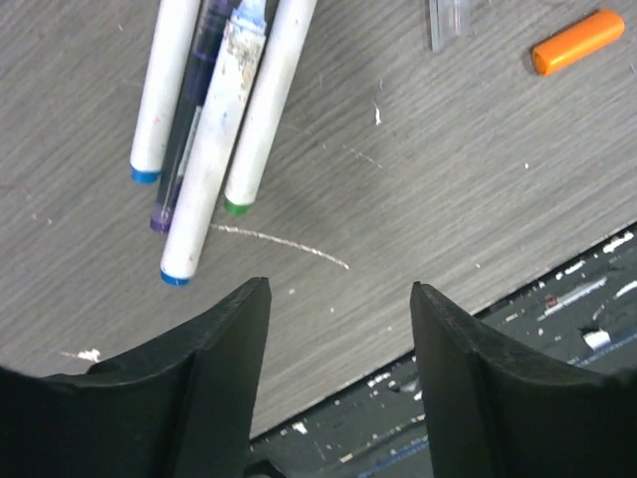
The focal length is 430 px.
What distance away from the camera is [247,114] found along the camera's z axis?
0.567ft

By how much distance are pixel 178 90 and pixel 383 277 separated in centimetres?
12.2

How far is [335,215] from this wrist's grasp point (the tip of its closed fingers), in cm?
5.6

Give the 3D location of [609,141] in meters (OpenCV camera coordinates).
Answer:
(0.129, -0.043, 0.182)

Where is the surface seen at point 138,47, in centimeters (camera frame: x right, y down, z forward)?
(-6.8, -7.3, 16.7)

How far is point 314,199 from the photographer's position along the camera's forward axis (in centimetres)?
19.4

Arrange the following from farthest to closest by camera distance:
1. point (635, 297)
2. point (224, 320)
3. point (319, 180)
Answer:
point (635, 297), point (319, 180), point (224, 320)

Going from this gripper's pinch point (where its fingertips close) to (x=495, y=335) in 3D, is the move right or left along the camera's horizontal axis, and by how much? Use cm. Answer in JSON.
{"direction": "right", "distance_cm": 3.3}

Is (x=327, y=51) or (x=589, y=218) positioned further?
(x=589, y=218)

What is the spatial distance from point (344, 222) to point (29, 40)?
0.14 m

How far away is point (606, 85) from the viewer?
0.17m

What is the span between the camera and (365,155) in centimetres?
18.5

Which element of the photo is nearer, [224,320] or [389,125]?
[224,320]

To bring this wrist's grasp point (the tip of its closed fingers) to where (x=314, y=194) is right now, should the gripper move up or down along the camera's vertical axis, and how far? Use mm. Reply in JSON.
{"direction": "up", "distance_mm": 38}

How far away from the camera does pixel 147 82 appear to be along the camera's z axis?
6.54 inches

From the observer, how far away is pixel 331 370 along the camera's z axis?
236 mm

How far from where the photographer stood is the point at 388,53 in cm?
16.7

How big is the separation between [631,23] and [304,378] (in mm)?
223

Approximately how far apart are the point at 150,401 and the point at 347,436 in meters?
0.22

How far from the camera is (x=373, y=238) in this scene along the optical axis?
0.662ft

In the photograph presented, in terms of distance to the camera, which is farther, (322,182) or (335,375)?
(335,375)

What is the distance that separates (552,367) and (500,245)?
141 millimetres

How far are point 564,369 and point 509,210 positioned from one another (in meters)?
0.14

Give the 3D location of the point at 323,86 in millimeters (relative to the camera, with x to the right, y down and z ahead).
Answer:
(2, -61, 173)

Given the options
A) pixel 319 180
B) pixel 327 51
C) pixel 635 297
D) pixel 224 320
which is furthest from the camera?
pixel 635 297

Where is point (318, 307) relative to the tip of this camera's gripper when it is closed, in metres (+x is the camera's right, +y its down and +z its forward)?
(-0.006, 0.016, 0.069)

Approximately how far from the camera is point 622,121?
0.18 metres
